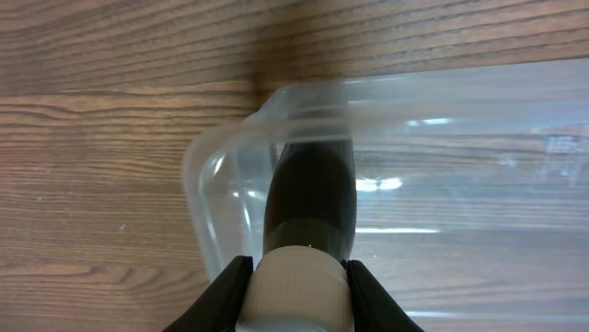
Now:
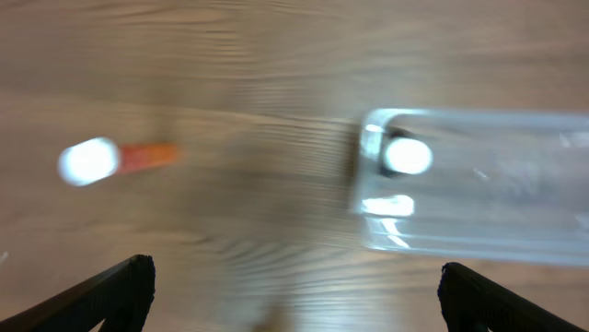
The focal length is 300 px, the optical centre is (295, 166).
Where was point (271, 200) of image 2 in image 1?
[157, 220]
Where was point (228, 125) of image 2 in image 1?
[45, 118]
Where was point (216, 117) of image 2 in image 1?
[19, 106]
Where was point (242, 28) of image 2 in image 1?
out of view
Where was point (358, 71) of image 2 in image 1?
out of view
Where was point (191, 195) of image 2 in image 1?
[49, 220]
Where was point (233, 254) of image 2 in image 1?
[136, 282]
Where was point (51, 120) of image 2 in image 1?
out of view
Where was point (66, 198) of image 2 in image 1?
out of view
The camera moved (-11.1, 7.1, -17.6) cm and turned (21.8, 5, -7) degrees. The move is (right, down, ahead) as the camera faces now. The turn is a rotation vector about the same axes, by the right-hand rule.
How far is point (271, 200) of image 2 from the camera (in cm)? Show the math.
Match in image 1: (157, 220)
Lens distortion: small
With the camera's turn undone = (157, 220) rotated by (-21.8, -5, 7) degrees = (85, 336)
Parallax in x = 85 − 271 = -186 px
Pixels from centre = 85 − 295 = -210 px
Depth = (focal length × move right − pixels from centre × move ahead) / parallax = (300 × (-11.1) − (-210) × (-17.6)) / (-186) = (-3330 − 3696) / (-186) = -7026 / (-186) = 37.8 cm
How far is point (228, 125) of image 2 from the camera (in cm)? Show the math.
Match in image 1: (45, 118)
Lens distortion: small
With the camera's turn undone = (45, 118) rotated by (-21.8, -5, 7) degrees = (1, 200)
Parallax in x = 1 − 228 = -227 px
Pixels from centre = 1 − 295 = -294 px
Depth = (focal length × move right − pixels from centre × move ahead) / parallax = (300 × (-11.1) − (-294) × (-17.6)) / (-227) = (-3330 − 5174.4) / (-227) = -8504.4 / (-227) = 37.5 cm
